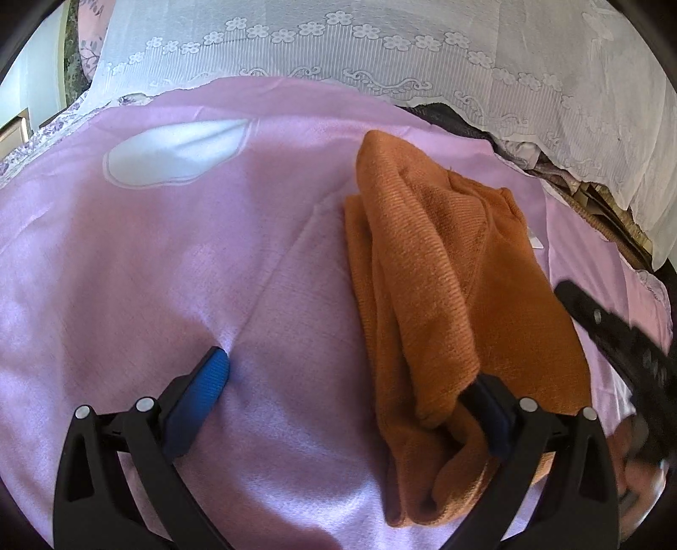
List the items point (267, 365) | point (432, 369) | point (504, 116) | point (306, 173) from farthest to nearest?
point (504, 116) → point (306, 173) → point (267, 365) → point (432, 369)

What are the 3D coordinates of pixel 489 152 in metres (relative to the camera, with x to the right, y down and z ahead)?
(0.259, -0.211, 0.347)

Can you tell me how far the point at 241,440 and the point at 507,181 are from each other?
1.427 feet

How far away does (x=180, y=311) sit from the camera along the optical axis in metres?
0.11

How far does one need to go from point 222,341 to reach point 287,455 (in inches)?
2.15

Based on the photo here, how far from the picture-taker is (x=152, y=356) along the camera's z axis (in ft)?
0.29

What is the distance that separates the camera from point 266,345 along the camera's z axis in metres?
0.10

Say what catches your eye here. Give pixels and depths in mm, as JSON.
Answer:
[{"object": "orange knit garment", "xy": [427, 270], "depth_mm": 84}, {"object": "pink sheet", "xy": [169, 262], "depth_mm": 121}]

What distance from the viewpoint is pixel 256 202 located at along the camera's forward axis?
0.533 feet

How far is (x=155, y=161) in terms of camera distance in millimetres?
175

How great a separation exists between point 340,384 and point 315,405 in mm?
13

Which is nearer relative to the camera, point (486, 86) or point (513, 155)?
point (486, 86)

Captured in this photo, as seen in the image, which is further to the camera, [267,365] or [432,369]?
[267,365]

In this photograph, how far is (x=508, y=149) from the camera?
0.42 metres

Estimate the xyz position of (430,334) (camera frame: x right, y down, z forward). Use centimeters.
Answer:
(3.1, 1.9, 7.9)

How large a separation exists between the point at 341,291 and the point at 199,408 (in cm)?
8.1

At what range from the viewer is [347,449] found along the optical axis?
0.08 meters

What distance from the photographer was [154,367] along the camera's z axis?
0.09m
